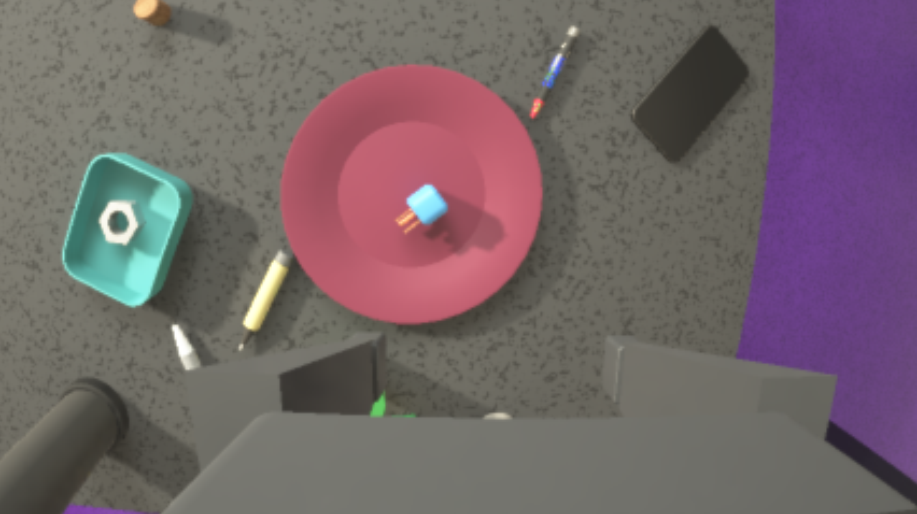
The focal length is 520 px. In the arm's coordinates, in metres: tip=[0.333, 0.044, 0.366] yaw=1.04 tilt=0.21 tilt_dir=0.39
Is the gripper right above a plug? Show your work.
Plug: pixel (425, 207)
Where the gripper would land: (418, 224)
Offset right in the image ~ 0.003 m
Offset up in the image ~ 0.020 m
Image right, in the arm's axes = (cos(yaw), sin(yaw)) = (cos(1.04), sin(1.04)) = (0.506, 0.862)
Image up, in the arm's axes = (-sin(yaw), cos(yaw)) = (-0.862, 0.506)
Move = offset right * image right + offset up * image up = 0.003 * (0.506, 0.862) + 0.020 * (-0.862, 0.506) = (-0.016, 0.013) m
Target = tip + move = (0.333, 0.044) + (-0.016, 0.013) = (0.317, 0.057) m
Distance to move = sqrt((-0.016)**2 + 0.013**2) = 0.021 m
Lined up (within 0.02 m)? 0.021 >= 0.02, so no
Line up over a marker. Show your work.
Marker: pixel (265, 295)
Where the gripper would land: (418, 224)
Offset right in the image ~ -0.148 m
Offset up in the image ~ -0.059 m
Image right, in the arm's axes = (cos(yaw), sin(yaw)) = (cos(1.04), sin(1.04)) = (0.506, 0.862)
Image up, in the arm's axes = (-sin(yaw), cos(yaw)) = (-0.862, 0.506)
Move = offset right * image right + offset up * image up = -0.148 * (0.506, 0.862) + (-0.059) * (-0.862, 0.506) = (-0.024, -0.157) m
Target = tip + move = (0.333, 0.044) + (-0.024, -0.157) = (0.309, -0.113) m
Distance to move = sqrt((-0.024)**2 + (-0.157)**2) = 0.159 m
Lined up already (within 0.02 m)? 0.159 >= 0.02, so no
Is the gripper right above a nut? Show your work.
Nut: pixel (113, 226)
Where the gripper would land: (418, 224)
Offset right in the image ~ -0.303 m
Offset up in the image ~ 0.020 m
Image right, in the arm's axes = (cos(yaw), sin(yaw)) = (cos(1.04), sin(1.04)) = (0.506, 0.862)
Image up, in the arm's axes = (-sin(yaw), cos(yaw)) = (-0.862, 0.506)
Move = offset right * image right + offset up * image up = -0.303 * (0.506, 0.862) + 0.020 * (-0.862, 0.506) = (-0.171, -0.251) m
Target = tip + move = (0.333, 0.044) + (-0.171, -0.251) = (0.162, -0.207) m
Distance to move = sqrt((-0.171)**2 + (-0.251)**2) = 0.304 m
Lined up (within 0.02 m)? 0.304 >= 0.02, so no
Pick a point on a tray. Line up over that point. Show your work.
Tray: pixel (134, 257)
Where the gripper would land: (418, 224)
Offset right in the image ~ -0.288 m
Offset up in the image ~ -0.014 m
Image right, in the arm's axes = (cos(yaw), sin(yaw)) = (cos(1.04), sin(1.04)) = (0.506, 0.862)
Image up, in the arm's axes = (-sin(yaw), cos(yaw)) = (-0.862, 0.506)
Move = offset right * image right + offset up * image up = -0.288 * (0.506, 0.862) + (-0.014) * (-0.862, 0.506) = (-0.134, -0.255) m
Target = tip + move = (0.333, 0.044) + (-0.134, -0.255) = (0.199, -0.211) m
Distance to move = sqrt((-0.134)**2 + (-0.255)**2) = 0.288 m
Lined up already (within 0.02 m)? 0.288 >= 0.02, so no
